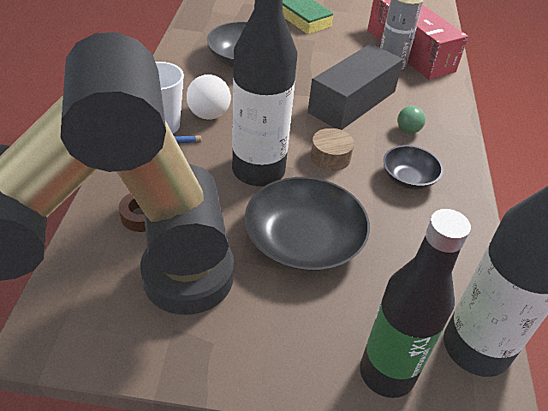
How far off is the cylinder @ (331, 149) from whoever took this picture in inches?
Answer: The depth is 31.3 inches.
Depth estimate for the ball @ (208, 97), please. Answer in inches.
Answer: 32.5 inches, roughly.
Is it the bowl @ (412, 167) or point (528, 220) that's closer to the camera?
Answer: Point (528, 220) is in front.
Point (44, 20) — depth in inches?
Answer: Approximately 91.3 inches.
